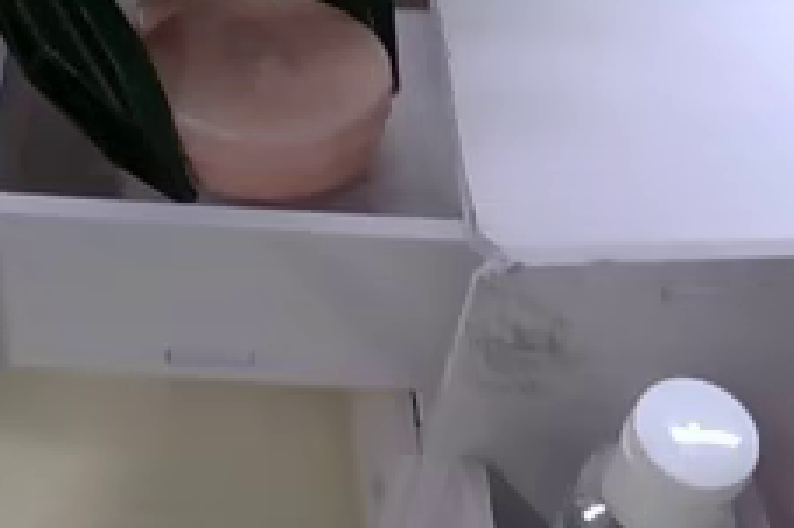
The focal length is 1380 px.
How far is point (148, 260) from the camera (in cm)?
26.0
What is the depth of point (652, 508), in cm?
22.9
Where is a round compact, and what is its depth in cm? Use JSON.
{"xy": [274, 82], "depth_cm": 29.1}
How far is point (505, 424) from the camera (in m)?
0.275
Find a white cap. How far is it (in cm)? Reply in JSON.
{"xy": [687, 459], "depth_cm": 22.3}
